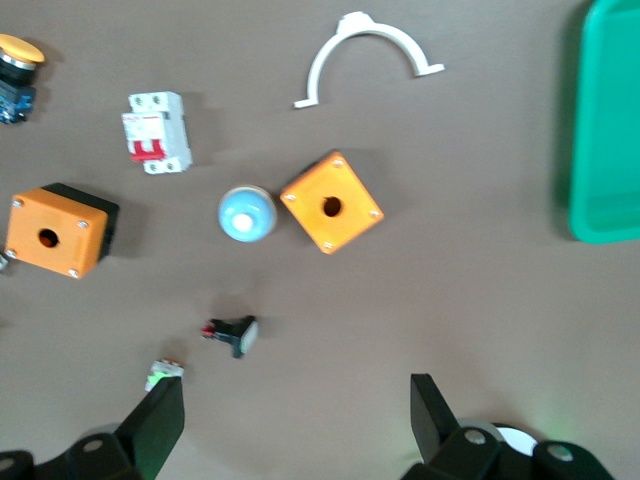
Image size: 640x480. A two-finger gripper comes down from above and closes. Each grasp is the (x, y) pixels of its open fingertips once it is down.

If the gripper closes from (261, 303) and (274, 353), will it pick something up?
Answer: No

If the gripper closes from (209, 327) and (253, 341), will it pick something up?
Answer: No

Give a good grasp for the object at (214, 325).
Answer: [[227, 351], [245, 310]]

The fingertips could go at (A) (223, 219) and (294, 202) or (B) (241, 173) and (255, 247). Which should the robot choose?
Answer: B

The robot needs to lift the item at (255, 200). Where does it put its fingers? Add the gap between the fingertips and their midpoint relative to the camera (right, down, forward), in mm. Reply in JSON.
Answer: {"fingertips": [[217, 192], [280, 229]], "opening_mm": 81, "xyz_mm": [-83, -35, 442]}

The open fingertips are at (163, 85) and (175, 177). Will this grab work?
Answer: Yes

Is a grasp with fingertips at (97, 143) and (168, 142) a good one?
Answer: No

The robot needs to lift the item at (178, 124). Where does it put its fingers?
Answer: [[145, 86], [161, 178]]

